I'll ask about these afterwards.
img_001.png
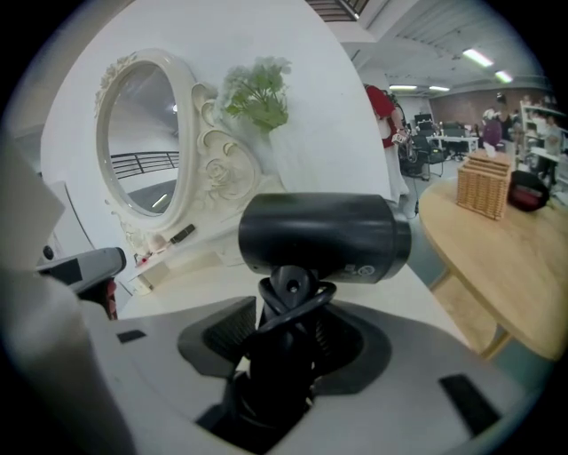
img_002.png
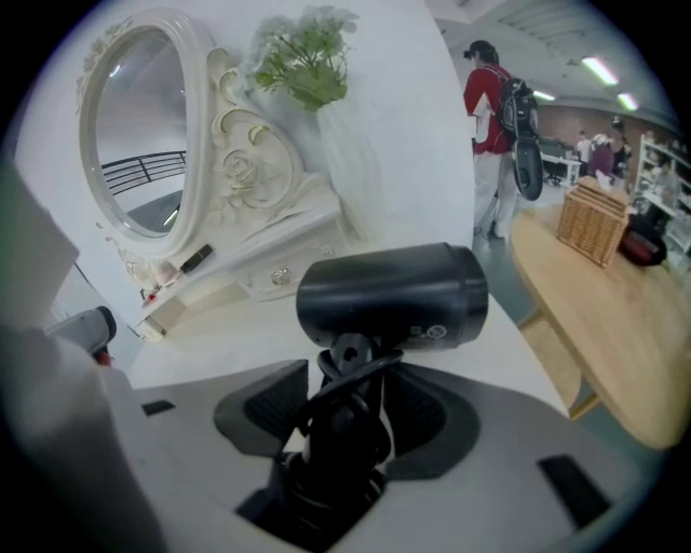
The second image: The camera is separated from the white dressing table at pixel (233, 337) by 20.6 centimeters.
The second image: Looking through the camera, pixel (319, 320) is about 9.9 centimeters away.
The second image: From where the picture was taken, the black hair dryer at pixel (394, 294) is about 8.8 centimeters away.
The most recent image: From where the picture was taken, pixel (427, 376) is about 7.3 centimeters away.
